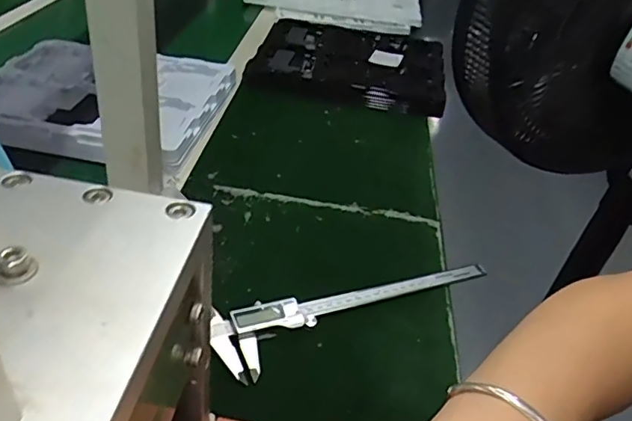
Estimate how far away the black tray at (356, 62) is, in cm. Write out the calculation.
Endpoints: (246, 64), (445, 92)
Physical span ≈ 34.3 cm
Apparent span = √((445 − 246)² + (92 − 64)²) = 201 px
Focal length ≈ 540 px
Depth = focal length × physical span ÷ apparent span = 540 × 34.3 ÷ 201 = 92.1 cm
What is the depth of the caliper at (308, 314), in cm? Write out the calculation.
Endpoints: (210, 328), (485, 273)
Physical span ≈ 25.4 cm
Apparent span = √((485 − 210)² + (328 − 273)²) = 280 px
Depth = focal length × physical span ÷ apparent span = 540 × 25.4 ÷ 280 = 49.0 cm
